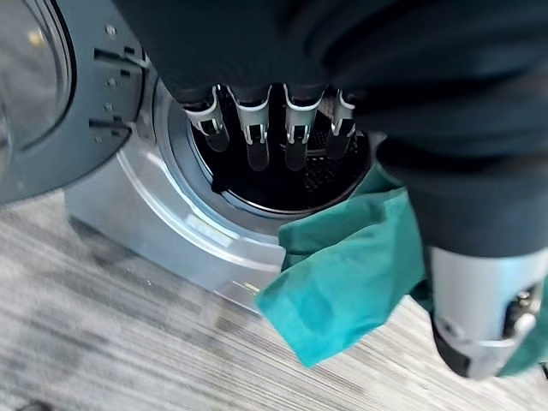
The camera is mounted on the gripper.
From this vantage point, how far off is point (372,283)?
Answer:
Depth: 6.6 in.
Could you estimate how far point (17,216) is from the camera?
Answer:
20.0 in from the camera.
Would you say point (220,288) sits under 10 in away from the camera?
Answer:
no
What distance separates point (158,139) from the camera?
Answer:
That's 15.9 in.
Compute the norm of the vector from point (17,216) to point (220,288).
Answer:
~16.7 in
